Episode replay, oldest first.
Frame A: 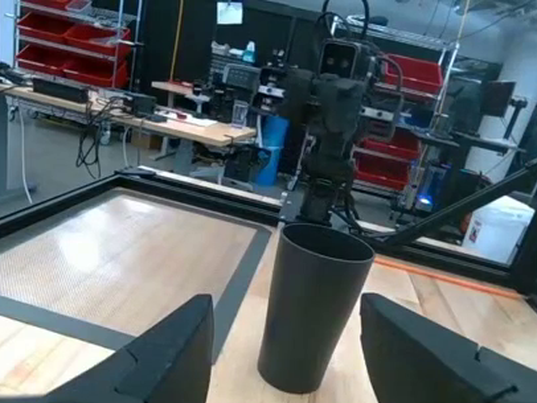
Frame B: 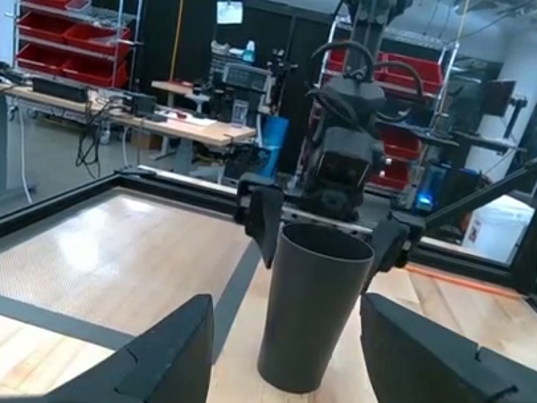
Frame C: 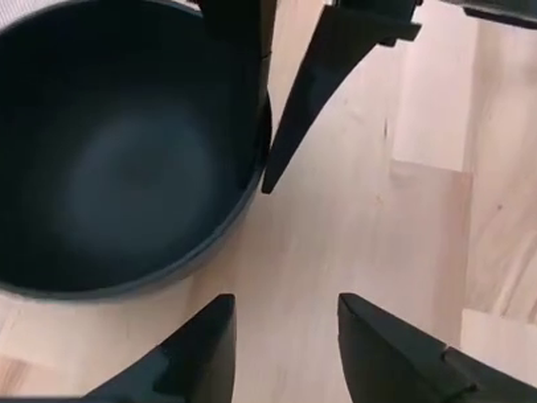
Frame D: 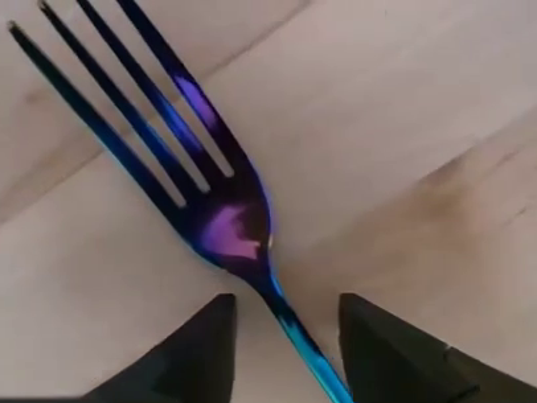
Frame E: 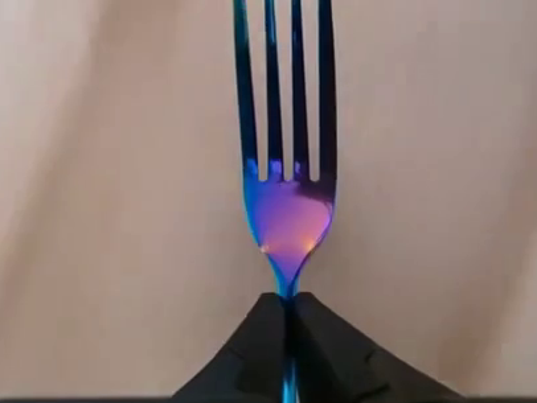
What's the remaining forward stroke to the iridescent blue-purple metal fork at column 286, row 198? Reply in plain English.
Looking down the gripper's axis, the fingertips are behind the iridescent blue-purple metal fork at column 286, row 198 by 0.6 cm.
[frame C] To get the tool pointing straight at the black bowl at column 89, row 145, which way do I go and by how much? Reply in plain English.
The lateral and vertical move bringing the gripper in line with the black bowl at column 89, row 145 is 9.6 cm left and 2.6 cm up.
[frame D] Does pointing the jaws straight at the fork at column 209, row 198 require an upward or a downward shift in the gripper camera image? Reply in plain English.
The gripper, to aim squarely at the fork at column 209, row 198, must move in the image up.
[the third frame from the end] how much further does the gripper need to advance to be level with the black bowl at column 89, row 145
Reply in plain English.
The axial distance from the jaws to the black bowl at column 89, row 145 is 13.2 cm.
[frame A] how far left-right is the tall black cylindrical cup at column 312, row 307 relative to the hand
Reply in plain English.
Measured sideways from the fingers, the position of the tall black cylindrical cup at column 312, row 307 is 3.6 cm right.
